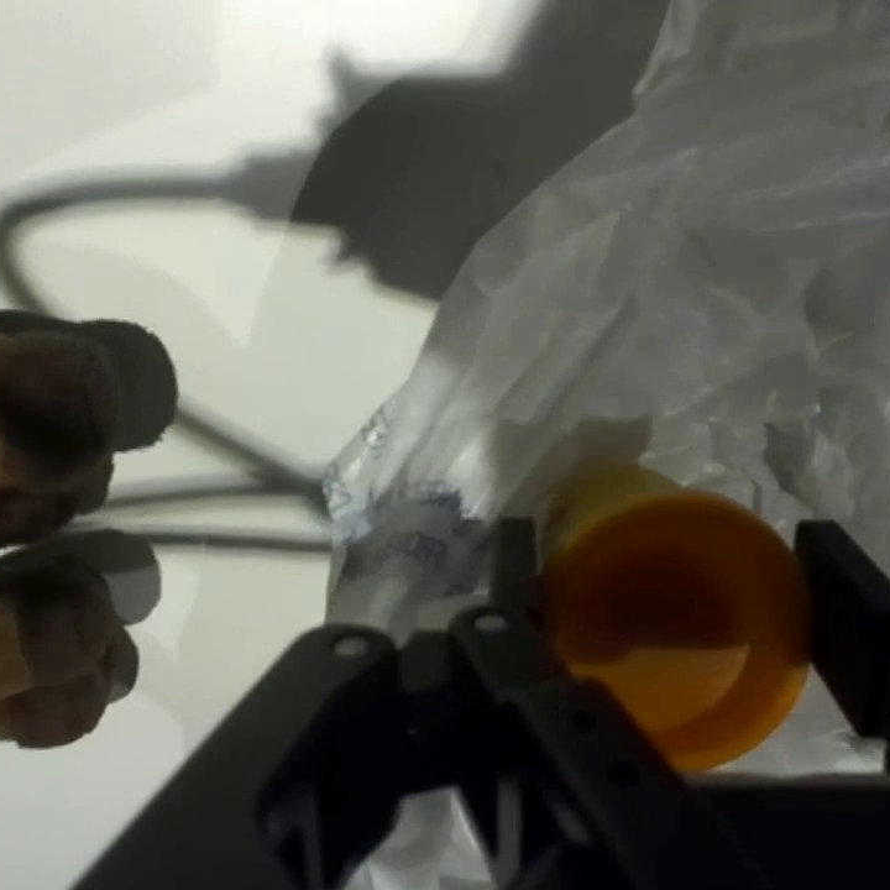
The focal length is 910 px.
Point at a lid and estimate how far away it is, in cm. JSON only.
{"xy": [676, 649], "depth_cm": 16.0}
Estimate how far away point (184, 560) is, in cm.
23.3
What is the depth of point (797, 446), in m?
0.21
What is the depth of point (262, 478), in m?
0.22
